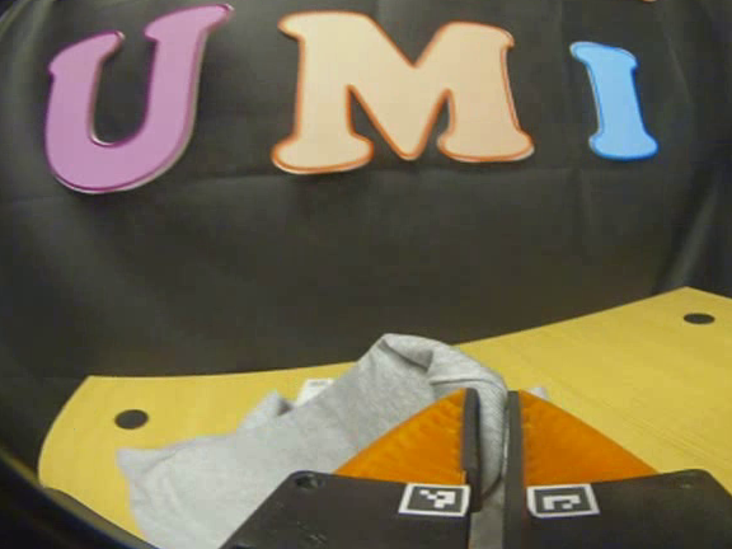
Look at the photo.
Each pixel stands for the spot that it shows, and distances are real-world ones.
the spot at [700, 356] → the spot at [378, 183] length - 20.3 inches
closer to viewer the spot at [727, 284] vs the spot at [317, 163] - The spot at [317, 163]
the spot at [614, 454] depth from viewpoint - 3.1 inches
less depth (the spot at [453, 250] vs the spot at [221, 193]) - The spot at [221, 193]
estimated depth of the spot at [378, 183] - 20.4 inches
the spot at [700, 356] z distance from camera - 15.7 inches
